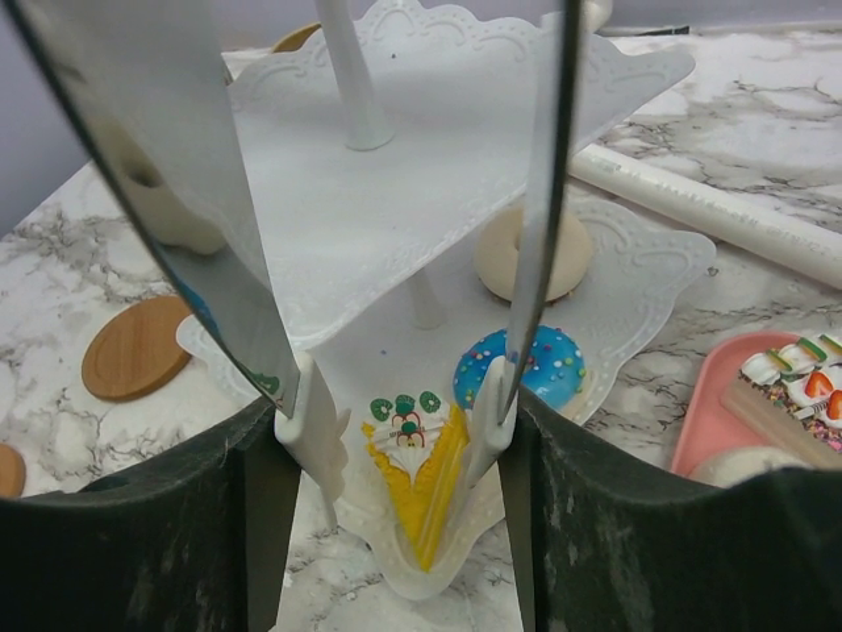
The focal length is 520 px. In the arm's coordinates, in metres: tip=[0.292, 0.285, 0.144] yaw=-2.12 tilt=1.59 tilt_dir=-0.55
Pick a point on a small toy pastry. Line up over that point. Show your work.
Small toy pastry: at (557, 375)
Going straight down, the gripper lands at: (472, 525)
Error right in the image ≈ 0.048 m
Error up in the image ≈ 0.055 m
Image right, in the arm's axes = (cos(yaw), sin(yaw)) = (cos(-2.12), sin(-2.12)) = (-0.522, -0.853)
Image up, in the arm's axes = (-sin(yaw), cos(yaw)) = (0.853, -0.522)
Move = error right × image right + error up × image up = 0.048 × (-0.522, -0.853) + 0.055 × (0.853, -0.522) = (0.022, -0.070) m
Goal = tip + move = (0.292, 0.285) + (0.022, -0.070) = (0.314, 0.215) m
Distance to move = √(0.022² + (-0.070)²) = 0.073 m
Lined up before moving (within 0.02 m)? 0.073 ≥ 0.02, so no
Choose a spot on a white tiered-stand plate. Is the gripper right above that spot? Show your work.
White tiered-stand plate: at (351, 220)
Going straight down, the gripper lands at: (472, 525)
Error right in the image ≈ -0.019 m
Error up in the image ≈ 0.072 m
Image right, in the arm's axes = (cos(yaw), sin(yaw)) = (cos(-2.12), sin(-2.12)) = (-0.522, -0.853)
Image up, in the arm's axes = (-sin(yaw), cos(yaw)) = (0.853, -0.522)
Move = error right × image right + error up × image up = -0.019 × (-0.522, -0.853) + 0.072 × (0.853, -0.522) = (0.071, -0.021) m
Goal = tip + move = (0.292, 0.285) + (0.071, -0.021) = (0.363, 0.264) m
Distance to move = √(0.071² + (-0.021)²) = 0.074 m
Lined up (within 0.02 m)? 0.074 ≥ 0.02, so no
